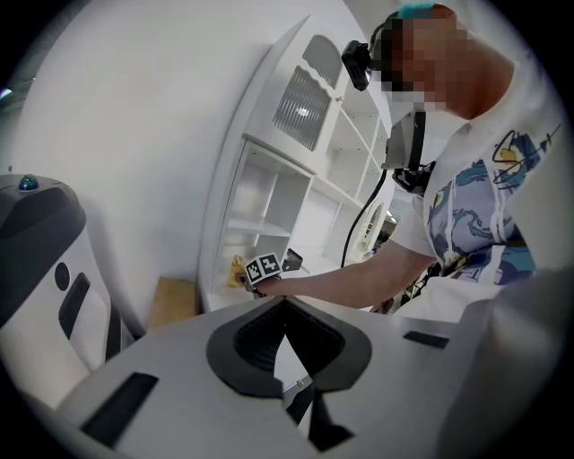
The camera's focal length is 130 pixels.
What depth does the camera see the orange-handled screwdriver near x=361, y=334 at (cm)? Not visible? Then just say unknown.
unknown

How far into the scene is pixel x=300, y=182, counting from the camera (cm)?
52.5

